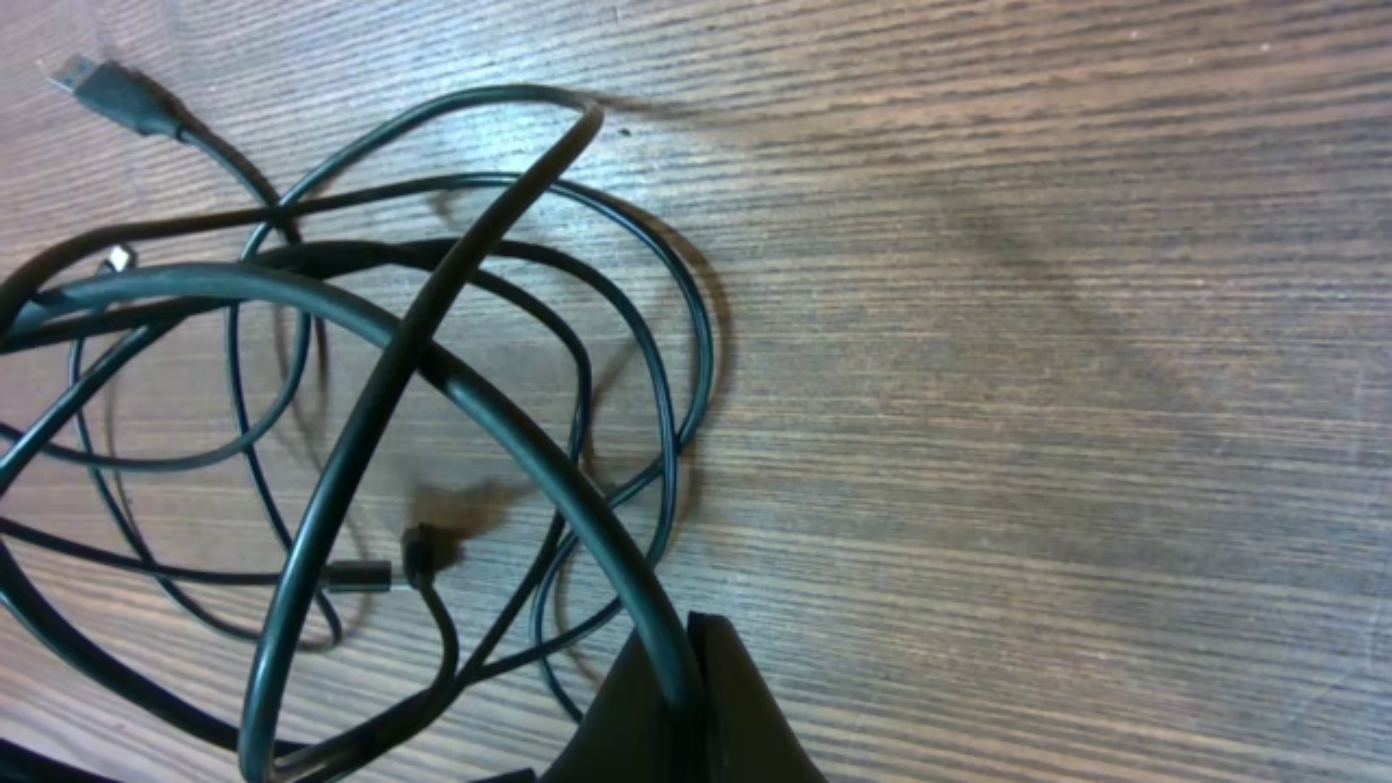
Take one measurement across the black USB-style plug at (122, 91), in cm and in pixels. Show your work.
True size ≈ 1.6 cm
Opposite edges: (109, 118), (133, 71)
Size in pixels = √((133 − 109)² + (118 − 71)²) = 53 px
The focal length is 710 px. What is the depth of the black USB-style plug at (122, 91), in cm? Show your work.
Distance = focal length × true size / size in pixels = 710 × 1.6 / 53 = 21.4 cm
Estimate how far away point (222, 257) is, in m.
0.23
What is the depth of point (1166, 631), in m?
0.14
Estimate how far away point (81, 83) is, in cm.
21.9
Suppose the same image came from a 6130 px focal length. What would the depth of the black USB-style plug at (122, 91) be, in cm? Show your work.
Distance = focal length × true size / size in pixels = 6130 × 1.6 / 53 = 185.1 cm
